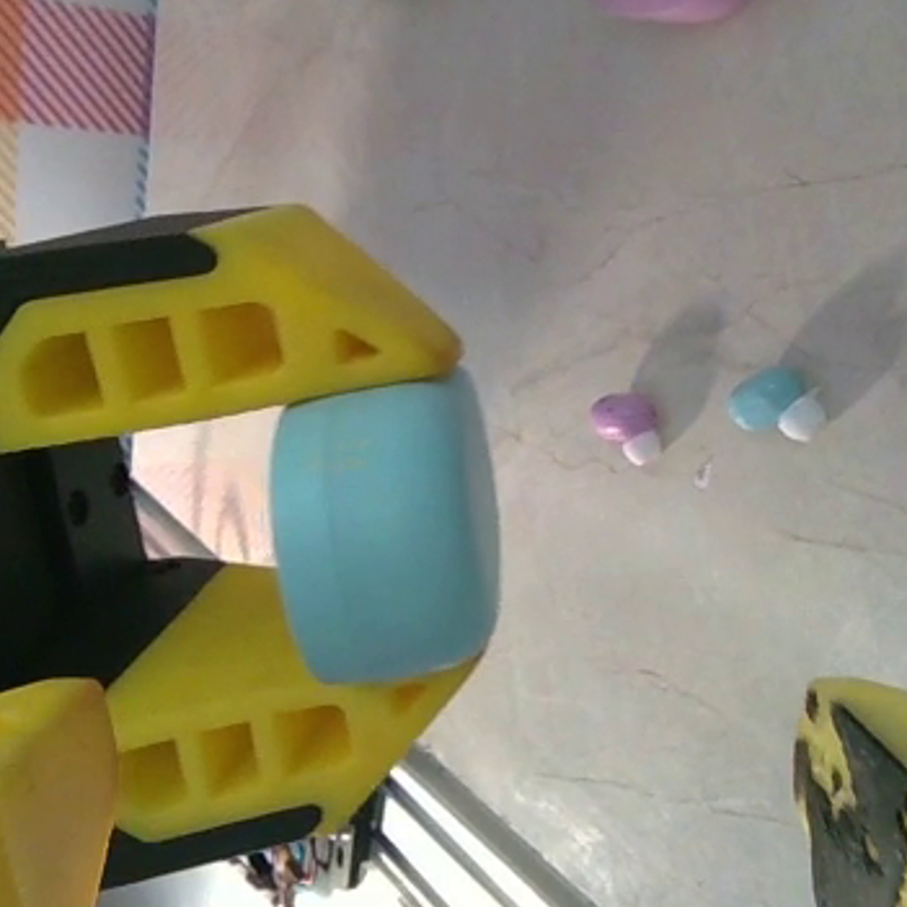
Question: Suppose the planner flips the frame vertically. Which side, left or right, holds the purple earbud at column 621, row 422?
Answer: right

Question: Which side of the purple earbud at column 621, row 422 would I tap, left or right as seen in the image, to move it closer to the blue earbud at column 771, row 404?
Answer: left

